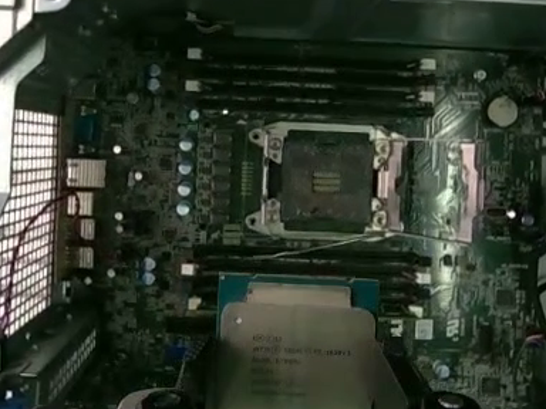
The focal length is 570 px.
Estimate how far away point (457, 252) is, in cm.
37.1
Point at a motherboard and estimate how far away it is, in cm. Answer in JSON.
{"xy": [250, 156], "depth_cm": 36.9}
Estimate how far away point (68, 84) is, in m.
0.308
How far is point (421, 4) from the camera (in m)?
0.275
